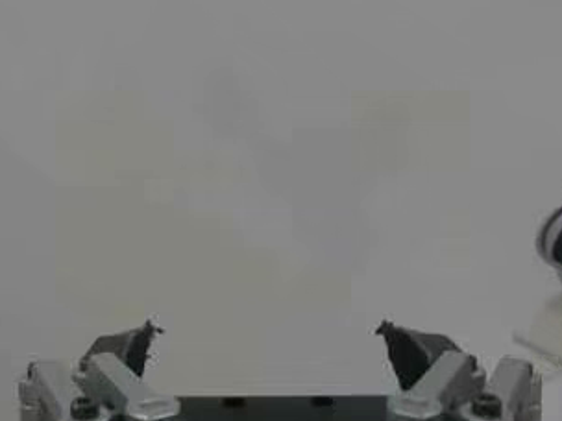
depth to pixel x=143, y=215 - 0.617 m.
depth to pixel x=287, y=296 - 0.640 m.
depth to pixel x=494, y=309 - 0.660 m.
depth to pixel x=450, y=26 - 0.621 m.
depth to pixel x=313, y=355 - 0.650 m.
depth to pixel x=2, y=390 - 0.623 m.
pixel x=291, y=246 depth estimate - 0.634 m.
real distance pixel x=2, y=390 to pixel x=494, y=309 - 0.526 m.
